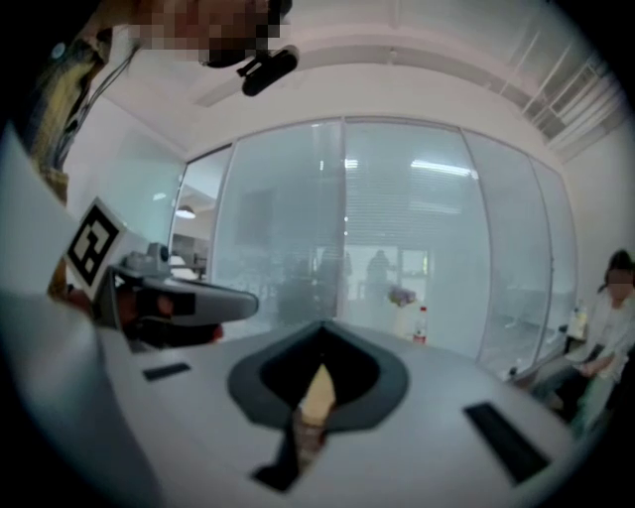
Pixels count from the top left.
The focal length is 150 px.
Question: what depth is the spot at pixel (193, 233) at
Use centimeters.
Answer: 199.0cm

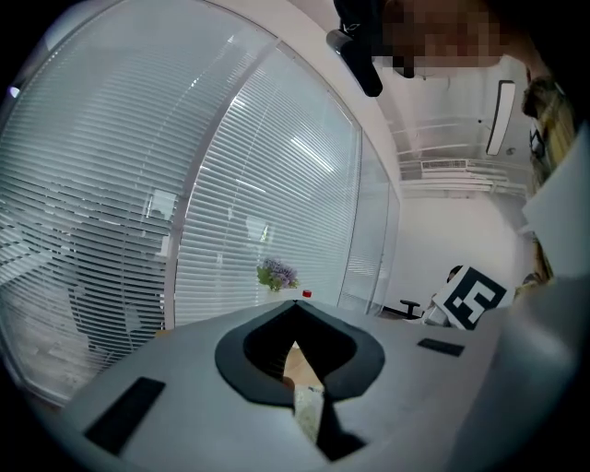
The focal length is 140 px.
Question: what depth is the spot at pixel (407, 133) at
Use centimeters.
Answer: 179.9cm

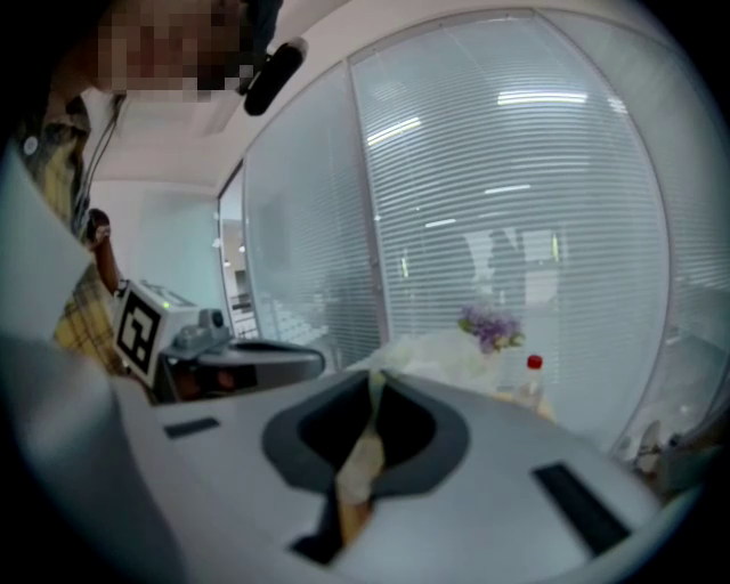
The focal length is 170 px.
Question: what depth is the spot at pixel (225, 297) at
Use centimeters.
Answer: 159.7cm

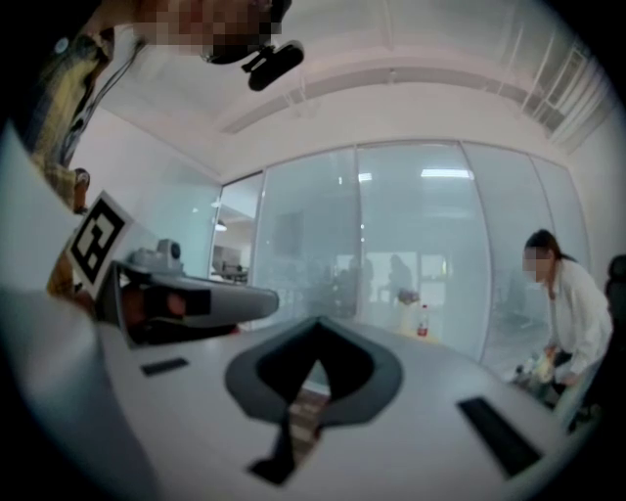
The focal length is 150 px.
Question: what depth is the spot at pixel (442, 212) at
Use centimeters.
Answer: 91.8cm

